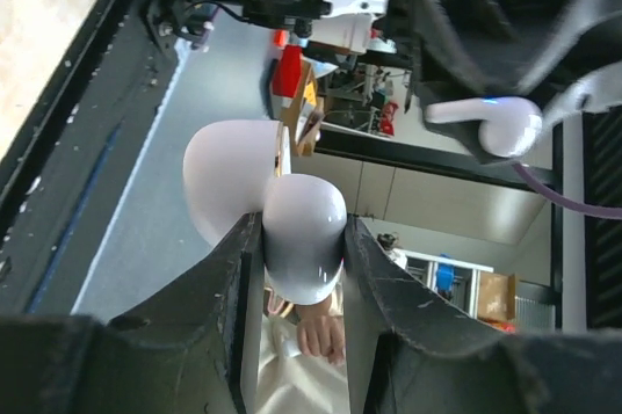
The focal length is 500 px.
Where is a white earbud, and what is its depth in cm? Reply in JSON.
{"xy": [508, 115], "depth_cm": 14.9}
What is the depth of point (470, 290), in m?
3.88
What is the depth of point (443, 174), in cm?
478.2
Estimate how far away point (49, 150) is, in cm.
37.5
